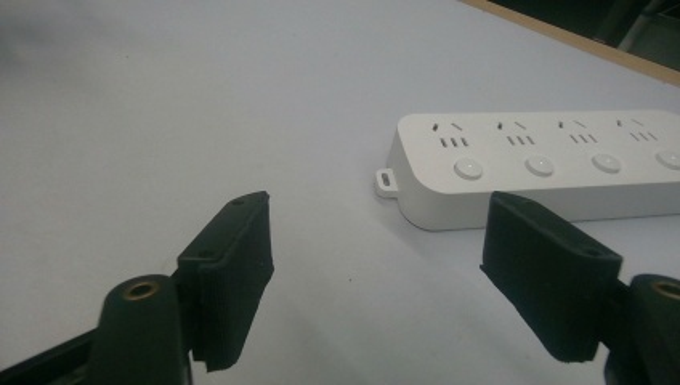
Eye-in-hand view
1. Would the strip at pixel (544, 164) be more than 38 cm from the camera in this shot? Answer yes or no.
no
2. the depth at point (53, 127)? Use a full sentence.
The camera is separated from point (53, 127) by 23 cm.
3. camera distance: point (623, 310) less than point (79, 106)? Answer yes or no.
yes
4. How much distance separates the camera from point (607, 278)? Use a full sentence.
The camera's distance to point (607, 278) comes out to 7 cm.
5. Which sits in front relative to the camera, point (204, 45) or point (599, 310)? Use a full sentence.
In the comparison between point (204, 45) and point (599, 310), the closer to the camera is point (599, 310).
